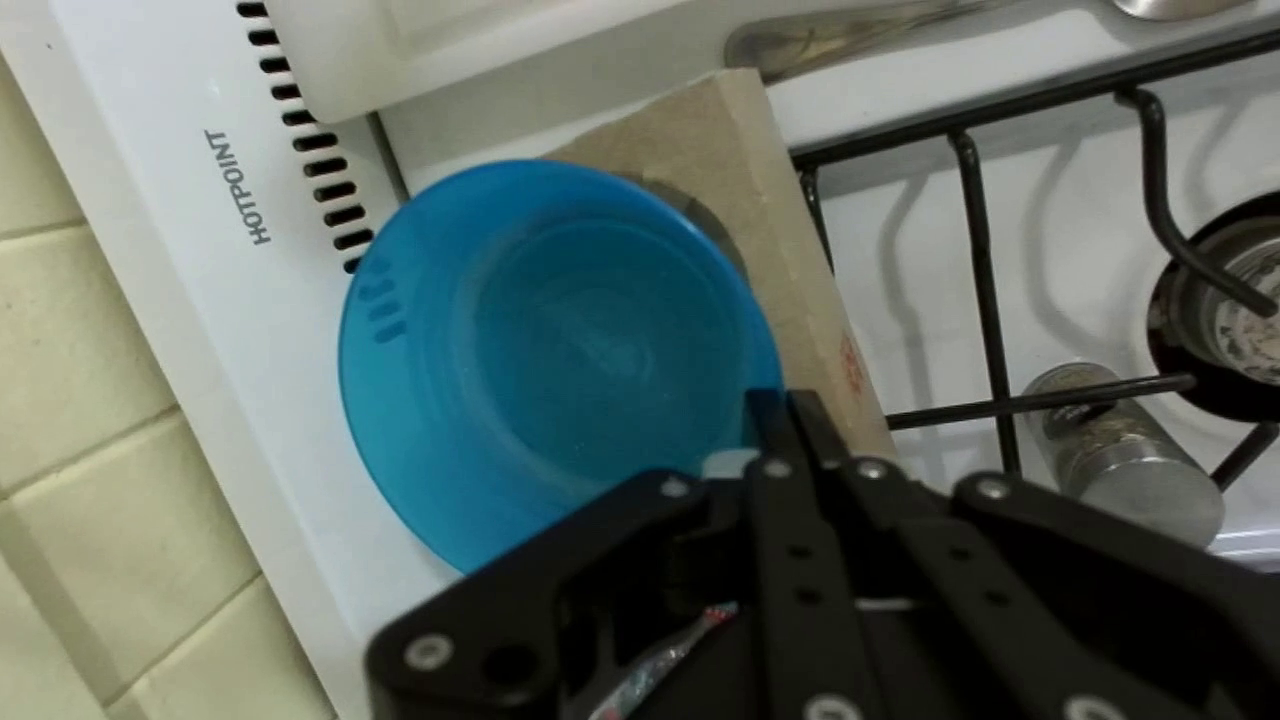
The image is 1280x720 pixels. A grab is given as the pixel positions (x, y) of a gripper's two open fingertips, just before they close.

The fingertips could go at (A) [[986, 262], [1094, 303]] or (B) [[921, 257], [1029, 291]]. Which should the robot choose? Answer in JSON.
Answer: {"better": "B", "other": "finger_hits_object"}

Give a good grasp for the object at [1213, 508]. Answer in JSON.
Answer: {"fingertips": [[948, 341], [953, 431]]}

